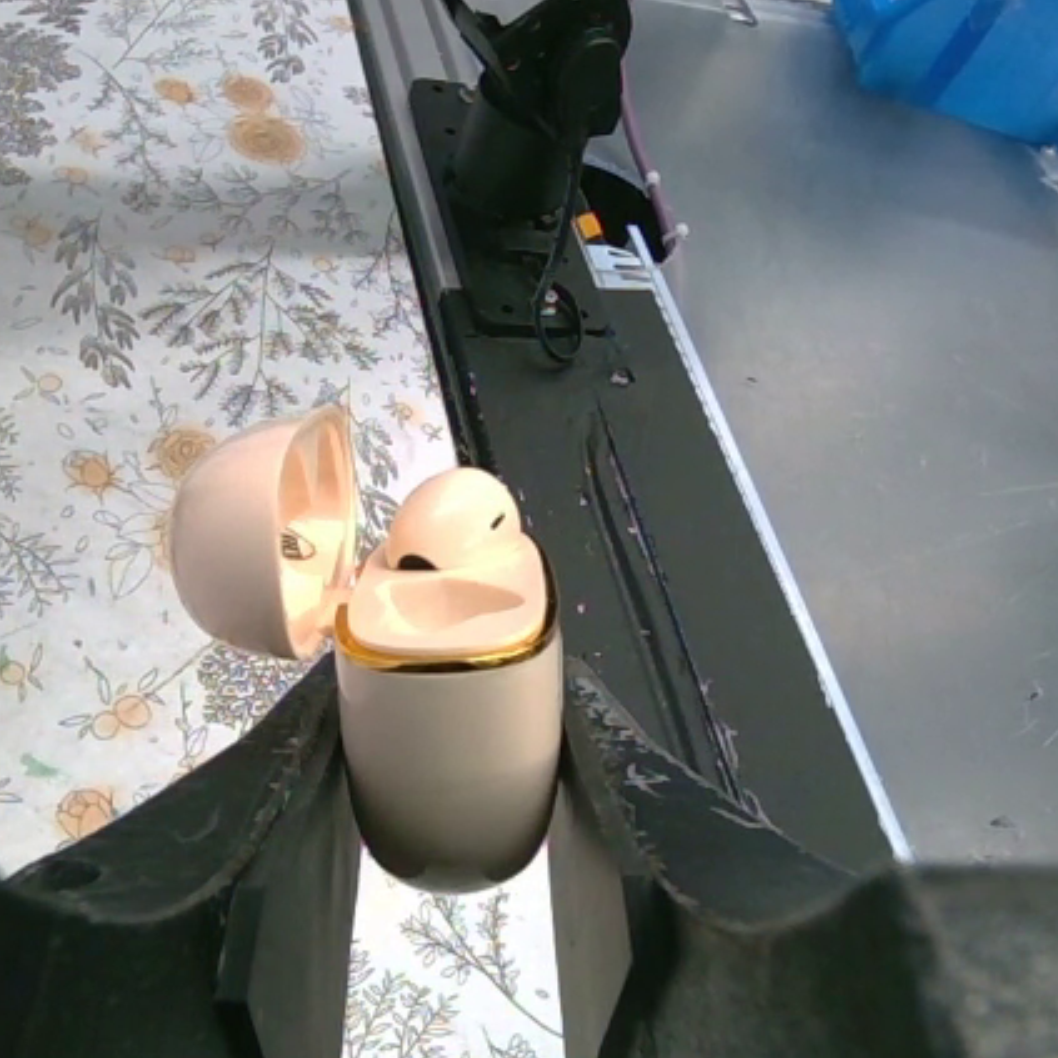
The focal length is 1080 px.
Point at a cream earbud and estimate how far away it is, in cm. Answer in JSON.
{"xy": [453, 523], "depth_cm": 12.4}
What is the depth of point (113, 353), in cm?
45.3
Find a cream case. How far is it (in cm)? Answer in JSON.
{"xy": [431, 611], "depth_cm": 10.3}
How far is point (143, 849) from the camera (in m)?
0.080
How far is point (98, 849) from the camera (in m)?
0.080
